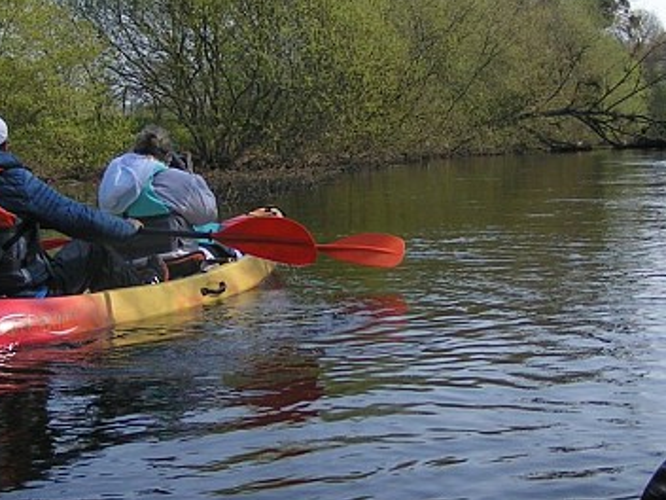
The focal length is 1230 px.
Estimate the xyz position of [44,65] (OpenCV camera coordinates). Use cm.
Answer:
(-677, -433, 2849)

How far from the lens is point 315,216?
18082mm

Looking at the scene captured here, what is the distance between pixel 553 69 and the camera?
153 ft

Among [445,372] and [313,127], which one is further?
[313,127]

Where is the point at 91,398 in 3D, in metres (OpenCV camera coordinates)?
(-1.38, 0.85, 7.02)

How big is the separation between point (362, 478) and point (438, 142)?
36.3 meters

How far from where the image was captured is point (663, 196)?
69.1 feet

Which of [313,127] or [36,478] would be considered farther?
[313,127]

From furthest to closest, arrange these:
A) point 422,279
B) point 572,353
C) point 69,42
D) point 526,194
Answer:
point 69,42 > point 526,194 > point 422,279 > point 572,353

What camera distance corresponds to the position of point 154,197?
9978 mm

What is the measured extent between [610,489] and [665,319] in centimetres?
433

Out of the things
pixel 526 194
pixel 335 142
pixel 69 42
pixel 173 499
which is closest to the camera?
pixel 173 499

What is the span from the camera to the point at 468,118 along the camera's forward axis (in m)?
43.1

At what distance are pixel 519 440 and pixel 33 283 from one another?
161 inches

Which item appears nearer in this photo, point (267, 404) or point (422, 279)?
point (267, 404)

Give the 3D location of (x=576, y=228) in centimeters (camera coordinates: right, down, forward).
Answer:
(312, -28, 1598)

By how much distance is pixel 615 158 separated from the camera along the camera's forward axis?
3911cm

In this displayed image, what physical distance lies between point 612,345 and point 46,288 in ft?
13.0

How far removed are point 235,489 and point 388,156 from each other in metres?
33.2

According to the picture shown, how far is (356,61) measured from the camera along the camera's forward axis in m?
34.4

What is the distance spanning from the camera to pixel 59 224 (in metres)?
8.08

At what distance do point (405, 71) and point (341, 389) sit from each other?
3150 cm

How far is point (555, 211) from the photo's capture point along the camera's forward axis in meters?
18.7
